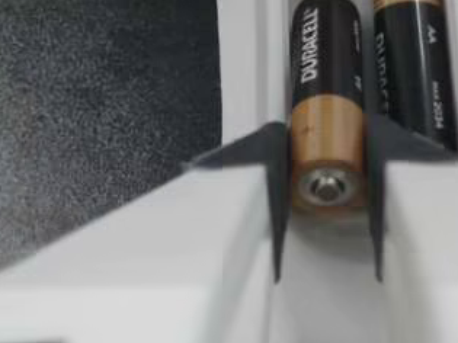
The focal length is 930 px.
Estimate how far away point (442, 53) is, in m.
0.17
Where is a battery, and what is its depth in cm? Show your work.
Location: (410, 34)
Edges: (376, 45), (446, 37)
Size in the image = √((446 - 376)² + (45 - 37)²) = 70 px
True size ≈ 1.4 cm
Depth = focal length · true size / size in the image = 930 · 1.4 / 70 = 18.6 cm
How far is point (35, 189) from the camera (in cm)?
19.3
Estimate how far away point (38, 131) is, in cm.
19.7
